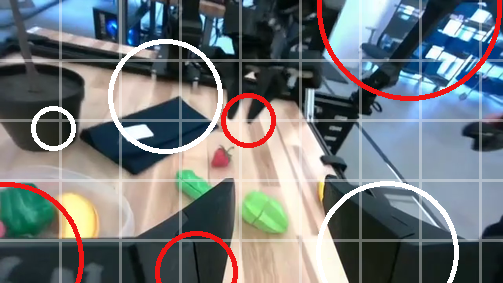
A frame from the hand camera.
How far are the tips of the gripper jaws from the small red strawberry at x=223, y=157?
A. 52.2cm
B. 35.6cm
B
